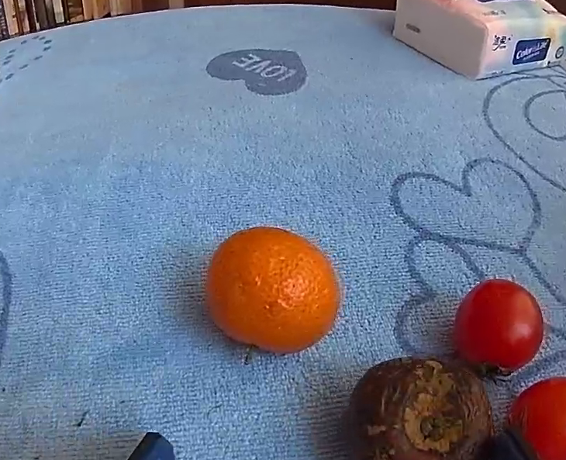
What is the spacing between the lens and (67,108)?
262 millimetres

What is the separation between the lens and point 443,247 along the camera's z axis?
17.8 cm

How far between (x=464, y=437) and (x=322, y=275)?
0.06 meters

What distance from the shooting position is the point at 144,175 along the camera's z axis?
0.21 meters

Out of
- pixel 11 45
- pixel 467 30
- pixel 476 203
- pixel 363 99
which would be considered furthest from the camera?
pixel 11 45

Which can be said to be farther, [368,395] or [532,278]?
[532,278]

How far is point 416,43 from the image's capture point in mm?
338

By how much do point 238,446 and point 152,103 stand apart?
0.665 ft

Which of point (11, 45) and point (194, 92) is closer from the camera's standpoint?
point (194, 92)

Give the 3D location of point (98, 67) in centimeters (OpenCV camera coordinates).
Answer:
(-13.0, -11.8, 30.6)

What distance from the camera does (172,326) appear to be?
0.496ft

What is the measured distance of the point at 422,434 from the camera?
0.10m

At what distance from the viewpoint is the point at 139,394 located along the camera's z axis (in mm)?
133

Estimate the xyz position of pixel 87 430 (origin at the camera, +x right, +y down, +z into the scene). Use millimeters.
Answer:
(-59, 56, 123)

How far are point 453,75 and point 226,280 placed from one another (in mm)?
253

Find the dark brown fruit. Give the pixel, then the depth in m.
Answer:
(419,431), 0.103 m

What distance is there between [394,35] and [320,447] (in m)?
0.33

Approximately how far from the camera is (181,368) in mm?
140
